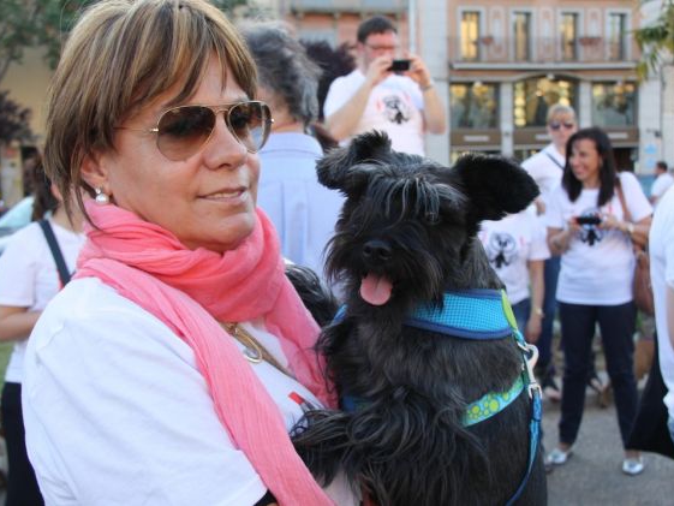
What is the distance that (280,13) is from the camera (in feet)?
133

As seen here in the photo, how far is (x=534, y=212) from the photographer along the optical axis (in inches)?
271

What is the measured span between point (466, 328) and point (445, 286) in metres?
0.11

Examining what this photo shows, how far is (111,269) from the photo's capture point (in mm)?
1595

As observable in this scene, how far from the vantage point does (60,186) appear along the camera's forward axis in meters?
1.81

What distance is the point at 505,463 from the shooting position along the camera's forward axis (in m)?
1.87

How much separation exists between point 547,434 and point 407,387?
562 centimetres

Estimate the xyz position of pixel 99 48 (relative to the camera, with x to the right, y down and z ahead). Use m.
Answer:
(-0.49, -0.42, 1.63)

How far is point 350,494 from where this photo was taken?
1720 mm

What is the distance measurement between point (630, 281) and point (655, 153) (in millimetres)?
40580

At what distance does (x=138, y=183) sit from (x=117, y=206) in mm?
81

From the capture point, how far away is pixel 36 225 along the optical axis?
13.7ft

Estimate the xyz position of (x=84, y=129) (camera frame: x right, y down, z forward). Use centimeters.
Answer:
(-53, -26, 165)

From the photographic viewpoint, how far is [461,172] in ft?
6.58

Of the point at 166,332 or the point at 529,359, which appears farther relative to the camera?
the point at 529,359

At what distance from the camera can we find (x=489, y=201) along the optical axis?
201 cm

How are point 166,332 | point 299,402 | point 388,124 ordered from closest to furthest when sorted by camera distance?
point 166,332 → point 299,402 → point 388,124

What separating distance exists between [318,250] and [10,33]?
36902mm

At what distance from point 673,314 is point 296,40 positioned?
1.81 metres

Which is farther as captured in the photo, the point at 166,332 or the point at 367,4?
the point at 367,4

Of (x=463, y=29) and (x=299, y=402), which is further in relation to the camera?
(x=463, y=29)

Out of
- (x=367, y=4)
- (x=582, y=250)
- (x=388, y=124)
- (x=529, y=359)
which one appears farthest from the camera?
(x=367, y=4)

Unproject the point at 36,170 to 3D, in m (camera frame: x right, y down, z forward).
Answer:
(-1.64, -0.45, 4.31)
